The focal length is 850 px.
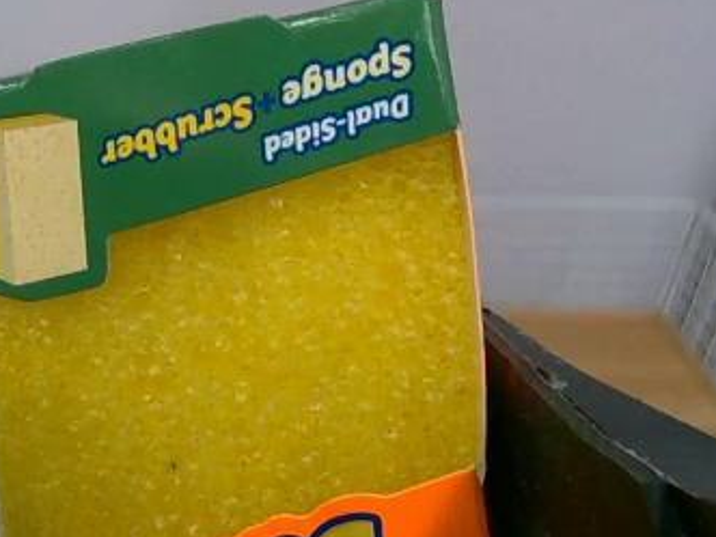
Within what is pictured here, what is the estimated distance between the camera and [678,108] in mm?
570

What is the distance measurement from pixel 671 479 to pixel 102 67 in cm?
7.3

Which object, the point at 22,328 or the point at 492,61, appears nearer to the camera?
the point at 22,328

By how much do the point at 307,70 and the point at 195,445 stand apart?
48mm

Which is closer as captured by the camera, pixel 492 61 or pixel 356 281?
pixel 356 281

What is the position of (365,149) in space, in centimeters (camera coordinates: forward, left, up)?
(10.4, -0.1, 1.5)

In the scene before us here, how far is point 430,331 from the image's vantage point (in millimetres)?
110

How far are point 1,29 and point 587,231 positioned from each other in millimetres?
399

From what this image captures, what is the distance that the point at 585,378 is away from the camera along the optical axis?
0.363ft

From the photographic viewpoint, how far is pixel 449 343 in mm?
111

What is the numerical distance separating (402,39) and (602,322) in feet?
1.394

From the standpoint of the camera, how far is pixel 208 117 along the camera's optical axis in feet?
0.324

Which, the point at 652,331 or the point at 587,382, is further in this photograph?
the point at 652,331

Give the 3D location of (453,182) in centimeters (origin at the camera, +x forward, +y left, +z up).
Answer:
(10.8, -1.2, 1.1)

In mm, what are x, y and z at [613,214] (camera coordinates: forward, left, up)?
(596, -173, 38)

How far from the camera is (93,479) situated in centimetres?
10.4

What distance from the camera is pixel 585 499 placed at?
95 millimetres

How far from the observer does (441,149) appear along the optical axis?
0.107 metres

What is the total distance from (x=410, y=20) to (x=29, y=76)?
4.6cm

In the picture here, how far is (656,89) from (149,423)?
20.57 inches

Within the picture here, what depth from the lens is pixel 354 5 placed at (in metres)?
0.100
